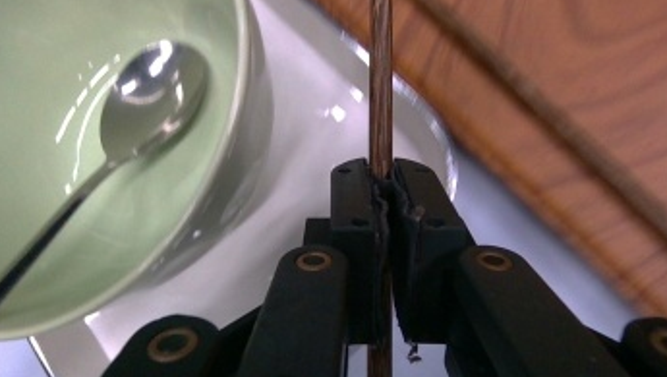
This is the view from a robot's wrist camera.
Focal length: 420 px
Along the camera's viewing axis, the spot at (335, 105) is 6.0 in out.
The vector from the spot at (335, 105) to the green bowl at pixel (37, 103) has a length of 4.3 in.
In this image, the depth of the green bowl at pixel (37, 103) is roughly 6.0 in.
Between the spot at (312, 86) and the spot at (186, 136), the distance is 1.9 in.
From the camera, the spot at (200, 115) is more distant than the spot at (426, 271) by 2.9 in.
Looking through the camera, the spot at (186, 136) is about 6.0 in away.
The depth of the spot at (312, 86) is 6.1 in.
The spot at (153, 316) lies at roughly 6.1 in from the camera.
